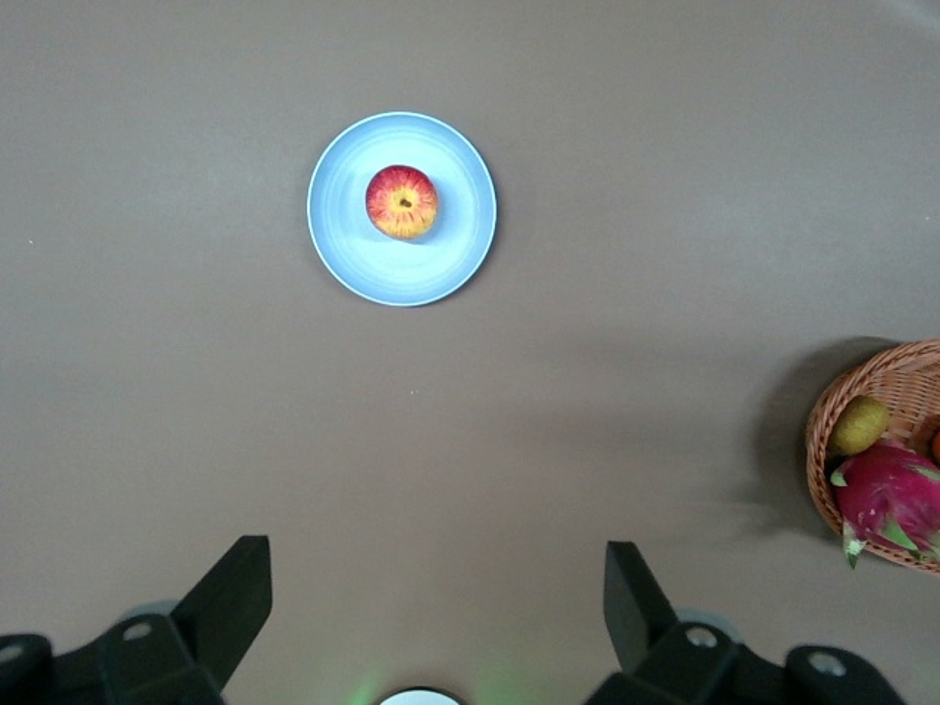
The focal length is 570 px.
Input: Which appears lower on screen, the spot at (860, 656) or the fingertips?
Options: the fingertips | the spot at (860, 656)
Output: the spot at (860, 656)
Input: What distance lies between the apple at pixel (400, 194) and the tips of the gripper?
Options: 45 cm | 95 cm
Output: 45 cm
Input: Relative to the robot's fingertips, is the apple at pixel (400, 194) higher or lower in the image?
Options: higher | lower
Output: higher
